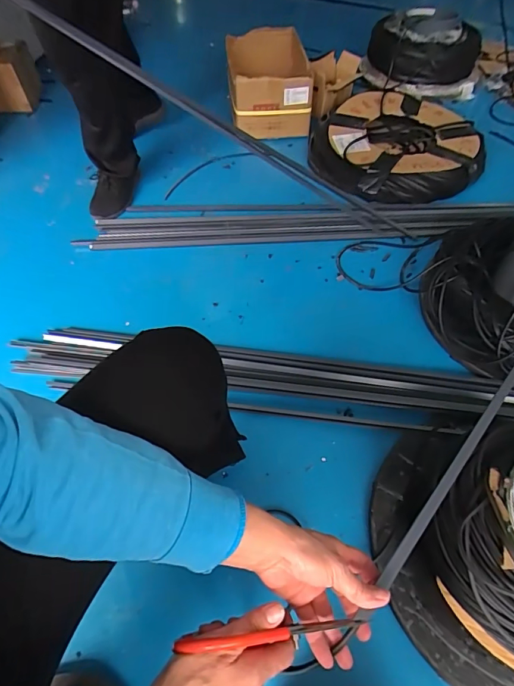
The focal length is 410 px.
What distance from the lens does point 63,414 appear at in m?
0.315

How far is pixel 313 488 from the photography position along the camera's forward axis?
2.554 ft

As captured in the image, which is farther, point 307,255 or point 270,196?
point 270,196

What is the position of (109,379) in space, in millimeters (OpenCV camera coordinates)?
(-147, 36, 413)

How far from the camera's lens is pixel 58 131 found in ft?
4.507

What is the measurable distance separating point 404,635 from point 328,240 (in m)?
0.896

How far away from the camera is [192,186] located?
52.49 inches

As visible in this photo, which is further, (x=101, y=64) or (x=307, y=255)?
(x=307, y=255)

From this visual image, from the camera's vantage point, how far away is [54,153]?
1309 mm

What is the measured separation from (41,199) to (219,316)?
28.90 inches

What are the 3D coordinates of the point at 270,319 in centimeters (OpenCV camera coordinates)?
(3.4, -5.7, 101.4)

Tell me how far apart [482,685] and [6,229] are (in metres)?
1.481

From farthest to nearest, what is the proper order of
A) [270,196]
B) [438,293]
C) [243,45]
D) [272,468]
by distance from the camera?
[243,45] → [270,196] → [438,293] → [272,468]

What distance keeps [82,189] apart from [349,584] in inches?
50.30

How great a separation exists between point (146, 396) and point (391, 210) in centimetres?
103.4

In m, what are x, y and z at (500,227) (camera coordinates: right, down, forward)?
(0.578, -0.275, 0.985)

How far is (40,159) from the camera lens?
131.7 centimetres

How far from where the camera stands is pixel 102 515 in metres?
0.306

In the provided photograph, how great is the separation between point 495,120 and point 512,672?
5.472ft

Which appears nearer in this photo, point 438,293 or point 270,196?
point 438,293

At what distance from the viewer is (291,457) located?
0.808m

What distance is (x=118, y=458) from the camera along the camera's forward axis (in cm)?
32.0

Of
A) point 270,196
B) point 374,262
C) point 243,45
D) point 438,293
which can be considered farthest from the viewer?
point 243,45
